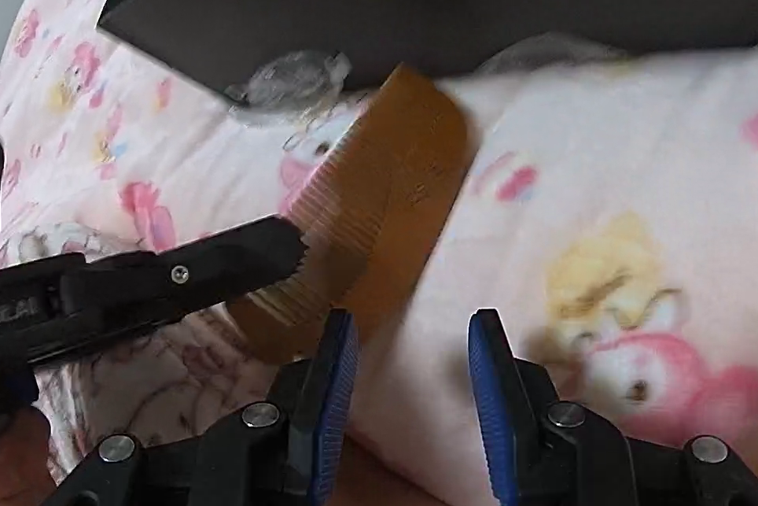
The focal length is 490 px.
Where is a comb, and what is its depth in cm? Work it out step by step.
Pixel: (371, 210)
Edges: (301, 191), (422, 269)
Span in the image = sqrt((422 - 301)**2 + (269 - 191)**2) = 144 px
Actual span ~ 5.1 cm
Depth = focal length * actual span / span in the image = 490 * 5.1 / 144 = 17.4 cm
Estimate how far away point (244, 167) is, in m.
0.250
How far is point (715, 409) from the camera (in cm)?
10.1
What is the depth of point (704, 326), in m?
0.109
